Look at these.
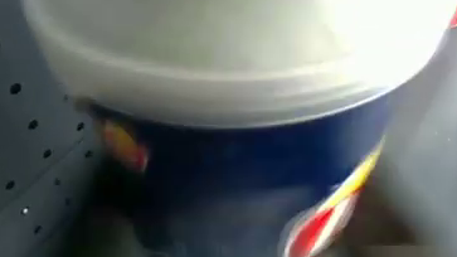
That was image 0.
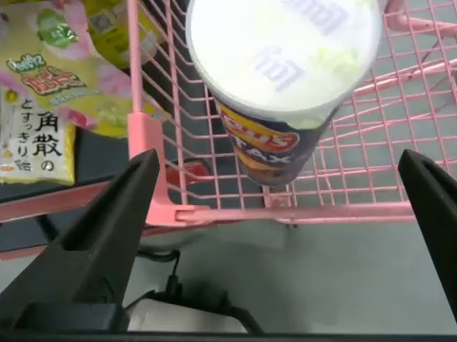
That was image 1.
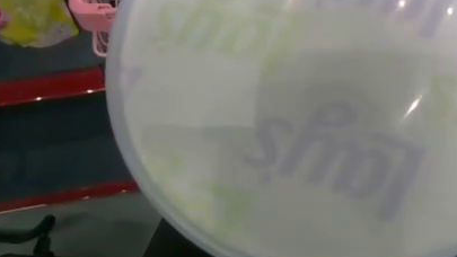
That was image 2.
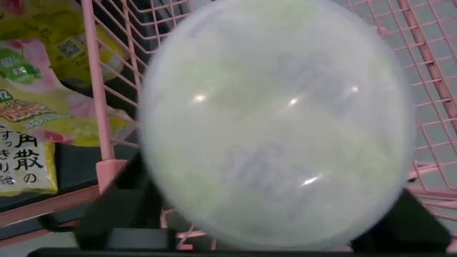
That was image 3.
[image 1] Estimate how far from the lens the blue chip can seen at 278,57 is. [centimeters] approx. 10.0 cm
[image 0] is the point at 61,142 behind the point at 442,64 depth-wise no
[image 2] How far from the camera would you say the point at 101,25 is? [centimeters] approx. 40.0 cm
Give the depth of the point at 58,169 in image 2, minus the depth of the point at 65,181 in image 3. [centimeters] 58.6 cm
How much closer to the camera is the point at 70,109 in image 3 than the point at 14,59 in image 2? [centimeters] 36.3 cm
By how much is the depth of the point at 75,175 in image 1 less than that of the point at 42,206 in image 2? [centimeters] 53.7 cm
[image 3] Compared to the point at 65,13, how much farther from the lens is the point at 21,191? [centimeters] approx. 11.4 cm
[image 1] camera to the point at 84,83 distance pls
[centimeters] approx. 34.3 cm
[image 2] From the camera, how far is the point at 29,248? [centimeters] approx. 99.3 cm
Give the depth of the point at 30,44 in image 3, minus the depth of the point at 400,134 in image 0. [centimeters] -11.8 cm
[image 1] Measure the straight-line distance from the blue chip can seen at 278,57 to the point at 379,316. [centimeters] approx. 91.1 cm
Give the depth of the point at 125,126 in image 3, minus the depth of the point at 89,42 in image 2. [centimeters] -28.5 cm
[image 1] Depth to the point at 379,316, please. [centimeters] approx. 80.2 cm
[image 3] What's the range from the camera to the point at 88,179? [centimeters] approx. 38.4 cm
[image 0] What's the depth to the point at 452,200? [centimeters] approx. 28.1 cm
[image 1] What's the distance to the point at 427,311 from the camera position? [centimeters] approx. 77.4 cm
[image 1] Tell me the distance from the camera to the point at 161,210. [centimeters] approx. 19.9 cm
